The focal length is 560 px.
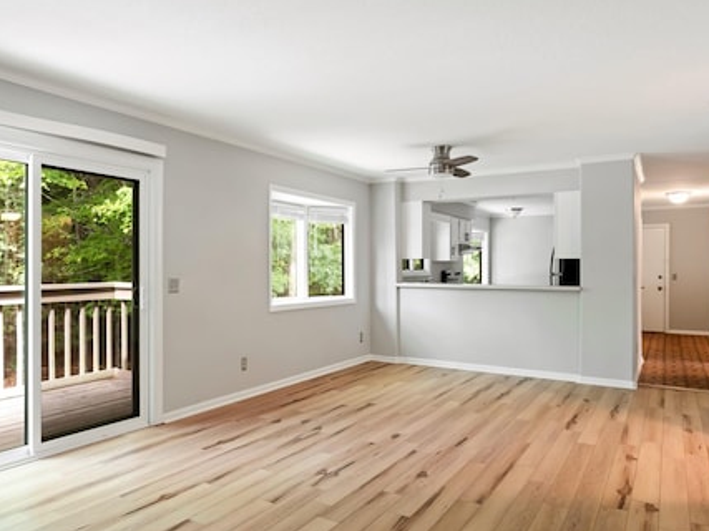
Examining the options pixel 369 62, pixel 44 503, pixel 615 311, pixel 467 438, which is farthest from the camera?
pixel 615 311

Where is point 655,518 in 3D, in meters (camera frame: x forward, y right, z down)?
(2.82, 1.46, 1.25)

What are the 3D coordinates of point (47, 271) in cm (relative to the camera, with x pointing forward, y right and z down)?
(356, -206, 4)

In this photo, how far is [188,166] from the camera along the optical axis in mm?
4589

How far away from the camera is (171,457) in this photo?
3.47 m

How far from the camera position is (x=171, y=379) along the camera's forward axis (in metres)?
4.35

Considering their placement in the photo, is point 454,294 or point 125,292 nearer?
point 125,292

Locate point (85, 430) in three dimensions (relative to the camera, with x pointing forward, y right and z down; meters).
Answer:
(3.76, -1.92, 1.18)

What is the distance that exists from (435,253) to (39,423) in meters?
5.22

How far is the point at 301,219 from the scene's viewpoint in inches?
257

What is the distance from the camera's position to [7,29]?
2.66 meters

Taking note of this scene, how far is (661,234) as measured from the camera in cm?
1075

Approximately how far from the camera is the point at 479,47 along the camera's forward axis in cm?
308

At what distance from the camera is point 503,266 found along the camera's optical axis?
31.4 feet

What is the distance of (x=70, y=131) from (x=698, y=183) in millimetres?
7711

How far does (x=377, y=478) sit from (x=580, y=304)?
3900mm

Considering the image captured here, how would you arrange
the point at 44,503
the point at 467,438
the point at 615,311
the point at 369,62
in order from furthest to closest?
1. the point at 615,311
2. the point at 467,438
3. the point at 369,62
4. the point at 44,503

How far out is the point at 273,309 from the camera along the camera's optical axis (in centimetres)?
561

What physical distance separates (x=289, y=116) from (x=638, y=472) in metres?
3.40

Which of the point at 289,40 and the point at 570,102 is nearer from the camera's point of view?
the point at 289,40

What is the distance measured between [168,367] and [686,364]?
21.5 feet

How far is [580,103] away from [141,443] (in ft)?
12.9

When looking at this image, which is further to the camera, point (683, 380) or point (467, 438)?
point (683, 380)
